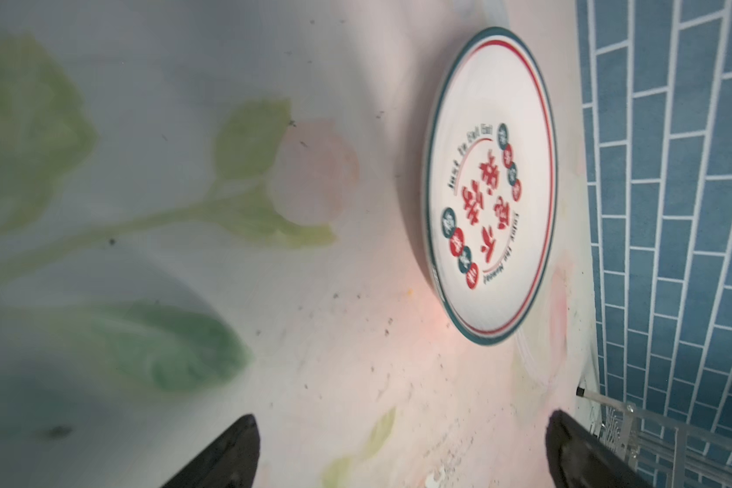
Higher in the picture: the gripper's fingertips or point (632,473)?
the gripper's fingertips
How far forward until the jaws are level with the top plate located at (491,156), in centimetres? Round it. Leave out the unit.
18
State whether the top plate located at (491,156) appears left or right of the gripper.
right
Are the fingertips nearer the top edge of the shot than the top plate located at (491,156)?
no
